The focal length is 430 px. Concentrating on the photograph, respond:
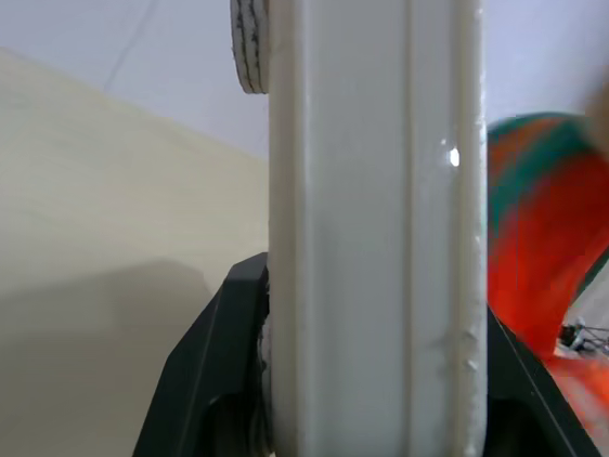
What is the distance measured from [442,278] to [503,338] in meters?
0.022

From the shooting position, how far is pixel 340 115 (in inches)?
2.40

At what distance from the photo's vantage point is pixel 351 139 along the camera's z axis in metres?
0.061

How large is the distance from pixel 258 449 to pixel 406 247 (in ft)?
0.124

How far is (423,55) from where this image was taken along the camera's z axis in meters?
0.061

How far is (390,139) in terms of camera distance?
0.198ft

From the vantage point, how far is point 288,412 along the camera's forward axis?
0.060 metres

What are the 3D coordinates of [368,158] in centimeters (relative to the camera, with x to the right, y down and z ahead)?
(0.9, -1.0, 6.0)

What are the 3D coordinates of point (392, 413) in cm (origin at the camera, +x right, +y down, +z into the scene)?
(1.2, 2.5, 5.8)

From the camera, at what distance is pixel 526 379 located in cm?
6.3

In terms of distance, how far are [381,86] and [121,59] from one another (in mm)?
633

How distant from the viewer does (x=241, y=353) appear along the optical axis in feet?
0.211

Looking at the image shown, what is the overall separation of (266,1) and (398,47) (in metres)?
0.022

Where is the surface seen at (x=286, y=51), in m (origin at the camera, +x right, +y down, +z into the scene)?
(-0.003, -0.025, 0.061)

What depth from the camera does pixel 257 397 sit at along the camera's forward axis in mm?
63

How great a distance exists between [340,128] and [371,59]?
0.43 inches

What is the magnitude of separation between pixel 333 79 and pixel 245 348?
0.137 ft

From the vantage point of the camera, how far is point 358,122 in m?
0.061
